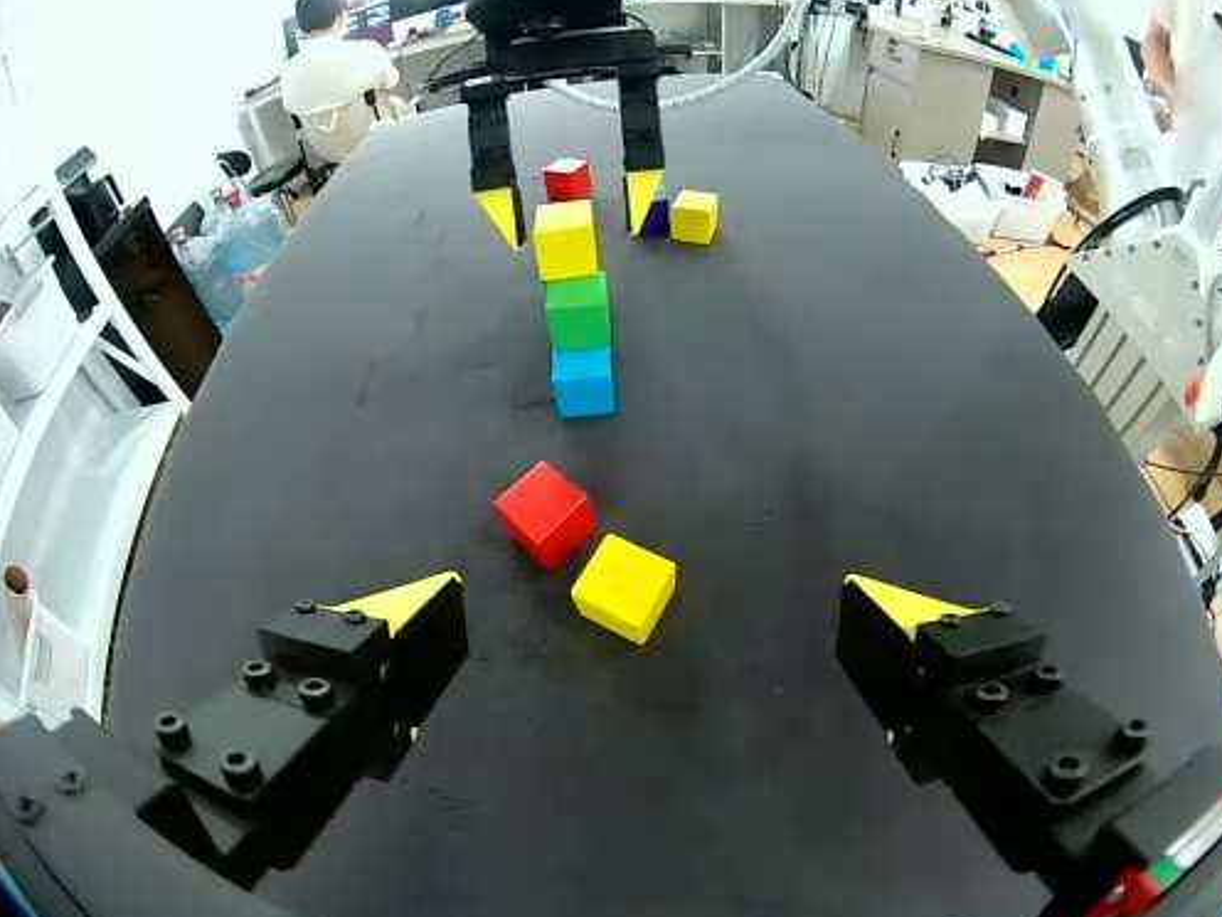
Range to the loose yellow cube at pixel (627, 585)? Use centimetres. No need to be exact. 19 centimetres
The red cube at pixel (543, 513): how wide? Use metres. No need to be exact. 0.04 metres
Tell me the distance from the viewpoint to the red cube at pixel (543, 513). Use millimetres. 214 millimetres
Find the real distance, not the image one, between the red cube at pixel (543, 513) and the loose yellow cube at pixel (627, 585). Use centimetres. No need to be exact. 5 centimetres
